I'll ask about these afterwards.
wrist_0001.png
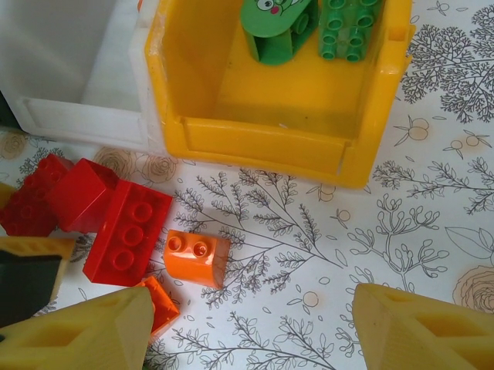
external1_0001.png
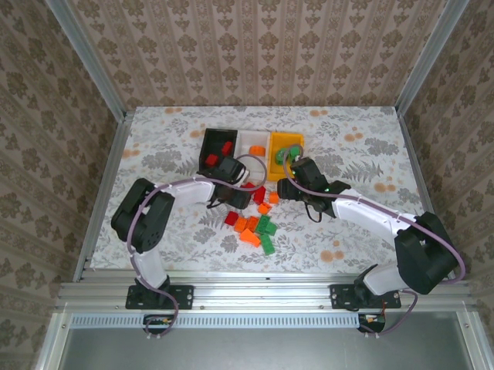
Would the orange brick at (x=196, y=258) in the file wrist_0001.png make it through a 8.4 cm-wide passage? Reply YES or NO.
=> YES
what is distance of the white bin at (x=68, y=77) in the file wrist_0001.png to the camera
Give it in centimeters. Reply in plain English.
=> In camera coordinates, the white bin at (x=68, y=77) in the file wrist_0001.png has a depth of 23.6 cm.
